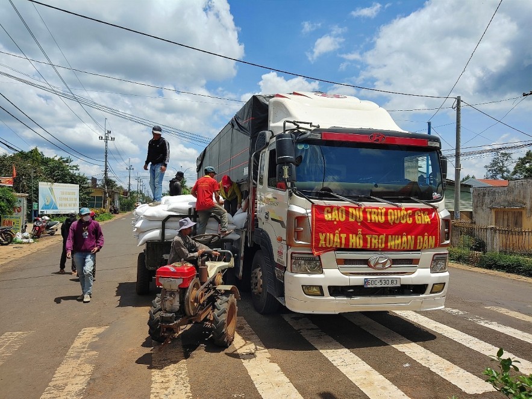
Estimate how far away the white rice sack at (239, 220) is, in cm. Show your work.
Endpoints: (240, 212), (240, 228)
True size ≈ 29.7 cm
Size in the image = 228 - 212 = 16 px
Focal length ≈ 400 px
Depth = focal length · true size / size in the image = 400 · 29.7 / 16 = 742.5 cm
